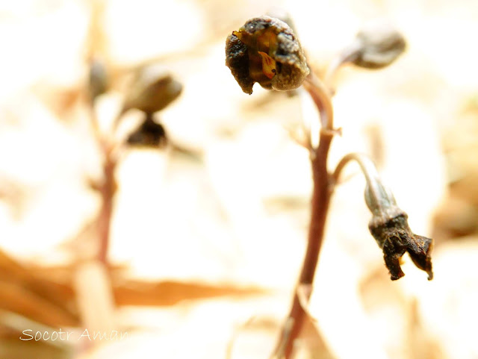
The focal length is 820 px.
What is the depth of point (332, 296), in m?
0.080
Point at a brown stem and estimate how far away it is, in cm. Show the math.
Position in the image: (107, 203)
Endpoints: (102, 261), (110, 148)
Size in the image = sqrt((110 - 102)^2 + (261 - 148)^2) = 113 px
Real size ≈ 1.2 cm
Depth = focal length * real size / size in the image = 820 * 1.2 / 113 = 8.7 cm
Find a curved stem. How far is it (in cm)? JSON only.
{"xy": [370, 179], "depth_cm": 6.1}
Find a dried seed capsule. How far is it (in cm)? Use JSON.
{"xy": [266, 55], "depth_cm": 5.4}
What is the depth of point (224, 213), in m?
0.093
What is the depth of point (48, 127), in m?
0.102
